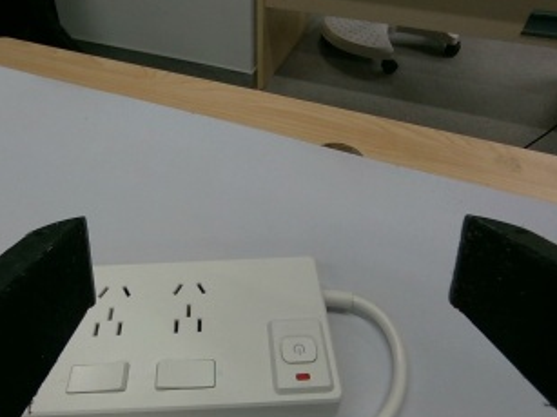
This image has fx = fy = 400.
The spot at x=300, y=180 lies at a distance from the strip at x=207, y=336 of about 16.3 centimetres.
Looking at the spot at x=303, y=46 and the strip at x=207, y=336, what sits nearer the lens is the strip at x=207, y=336.
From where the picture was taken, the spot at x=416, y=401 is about 21.7 centimetres away.
